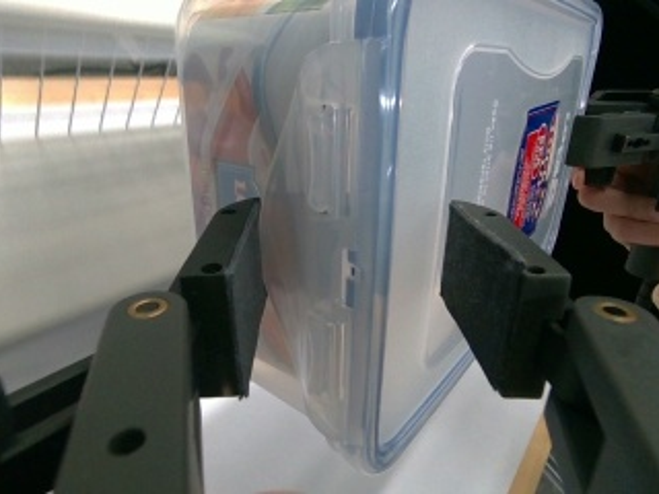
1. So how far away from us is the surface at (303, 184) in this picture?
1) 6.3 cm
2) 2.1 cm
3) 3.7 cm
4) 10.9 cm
4) 10.9 cm
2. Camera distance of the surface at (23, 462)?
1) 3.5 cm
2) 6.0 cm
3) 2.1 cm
2) 6.0 cm
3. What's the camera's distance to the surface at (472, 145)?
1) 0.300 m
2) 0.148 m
2) 0.148 m
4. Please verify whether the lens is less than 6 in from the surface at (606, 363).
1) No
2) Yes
2) Yes
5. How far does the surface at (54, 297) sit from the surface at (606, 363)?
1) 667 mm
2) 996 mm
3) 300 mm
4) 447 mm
3) 300 mm
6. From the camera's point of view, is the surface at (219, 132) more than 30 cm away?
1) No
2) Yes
1) No
